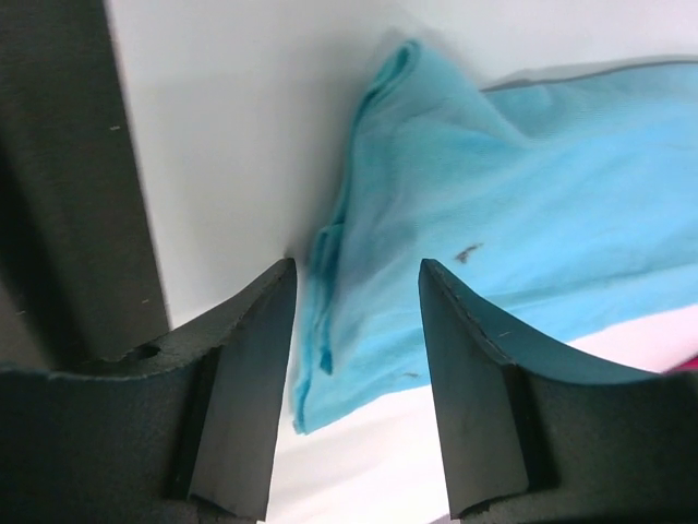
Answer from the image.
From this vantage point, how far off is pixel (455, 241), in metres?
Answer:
Looks like 0.172 m.
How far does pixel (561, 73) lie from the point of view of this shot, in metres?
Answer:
Pixel (561, 73) sits about 0.157 m away.
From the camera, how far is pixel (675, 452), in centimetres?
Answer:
It's about 3.7 cm away.
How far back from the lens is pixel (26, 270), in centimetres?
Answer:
The camera is 11.5 cm from pixel (26, 270).
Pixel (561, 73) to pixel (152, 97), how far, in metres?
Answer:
Somewhere around 0.141 m.
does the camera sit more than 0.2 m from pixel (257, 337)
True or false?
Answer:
False
